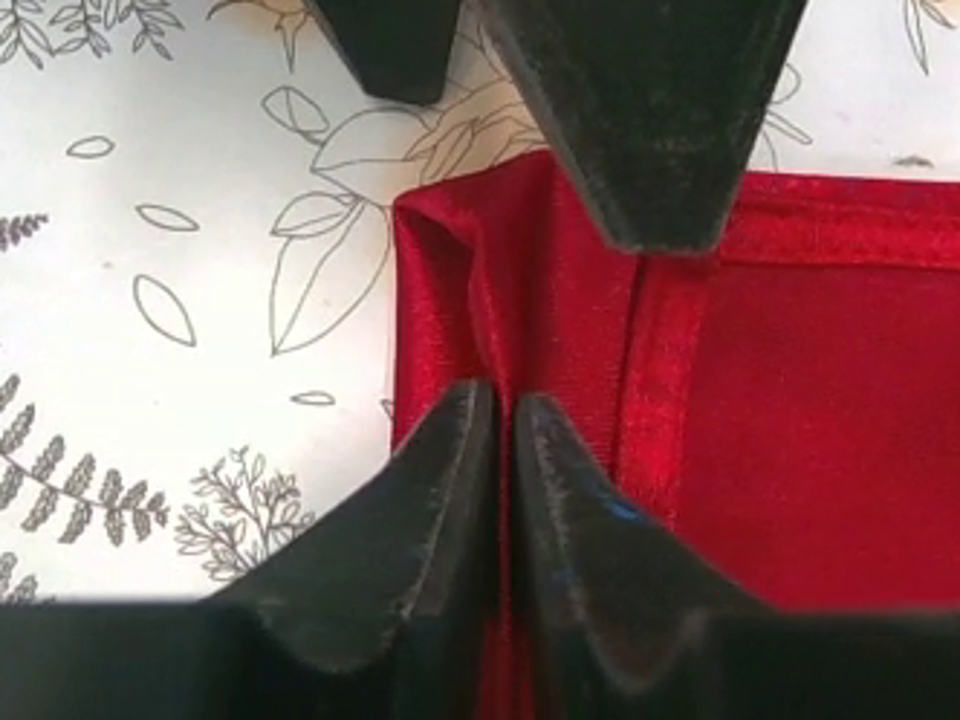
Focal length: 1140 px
Query: Moving forward 3 cm along where it's aimed, does the hand stay short of the red cloth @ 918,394? Write 1 for yes and 0 for no.
Result: 0
Query: Can you see if the red cloth is left of the fingertips? Write 1 for yes and 0 for no.
Result: 0
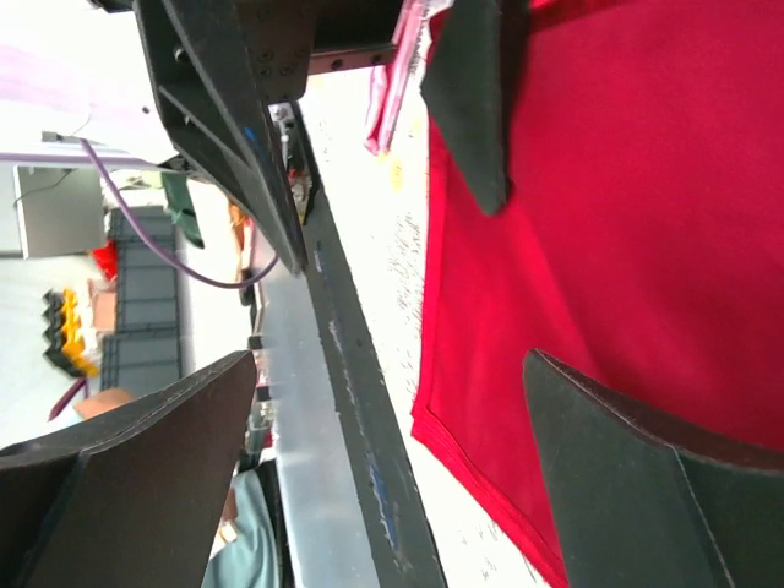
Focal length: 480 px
Query: Moving forward 1.2 cm along where it's aimed, does the hand stay short of the red cloth @ 630,260? Write 1 for yes and 0 for no.
Result: 1
Query: Can you see if the red cloth @ 630,260 is left of the fingertips? Write 1 for yes and 0 for no.
Result: 0
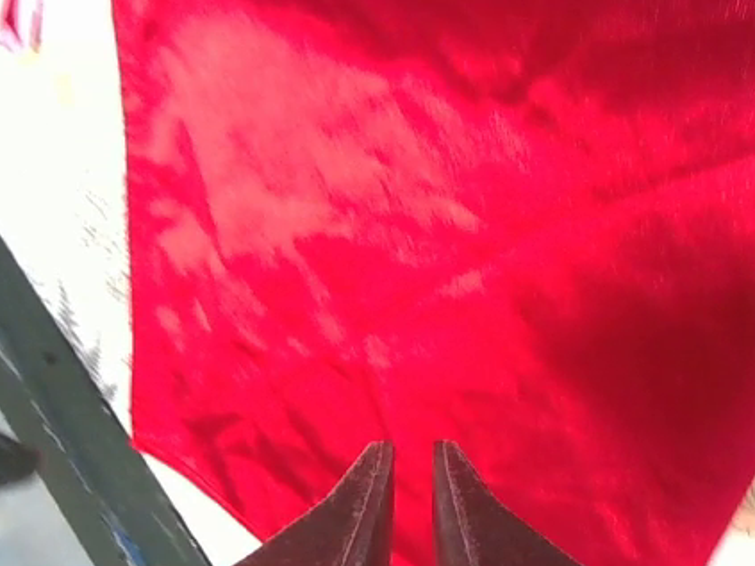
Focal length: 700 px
Query: Moving forward 3 cm along where it's aimed, does the hand stay short of the red cloth @ 534,199? Write 1 for yes and 0 for no.
Result: 1
Query: Can you see if the red cloth @ 534,199 is left of the fingertips? Write 1 for yes and 0 for no.
Result: 0
